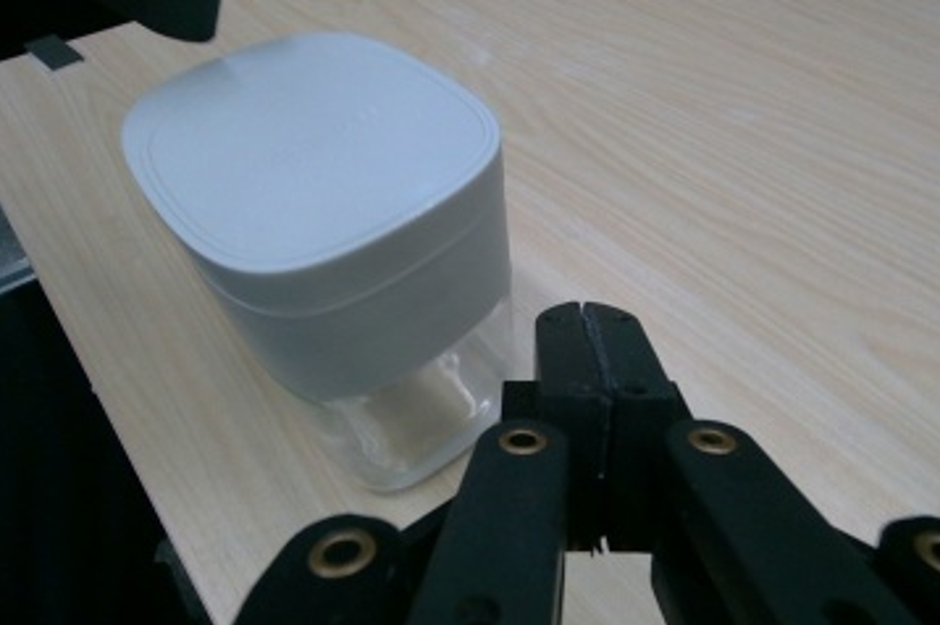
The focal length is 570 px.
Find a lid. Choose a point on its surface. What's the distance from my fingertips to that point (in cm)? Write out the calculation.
Where the fingertips would meet: pixel (577, 347), depth ≈ 11.2 cm
Lid: pixel (303, 145), depth ≈ 12.8 cm
Ahead = object depth − fingertip depth = 12.8 − 11.2 = 1.6 cm
Right of the fingertips ≈ -6.0 cm
Down from the fingertips ≈ -4.4 cm
Total distance = √(ahead² + right² + down²) = √(1.6² + (-6.0)² + (-4.4)²) = 7.6 cm
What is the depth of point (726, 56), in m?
0.374
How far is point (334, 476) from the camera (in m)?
0.199
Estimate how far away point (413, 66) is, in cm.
14.8
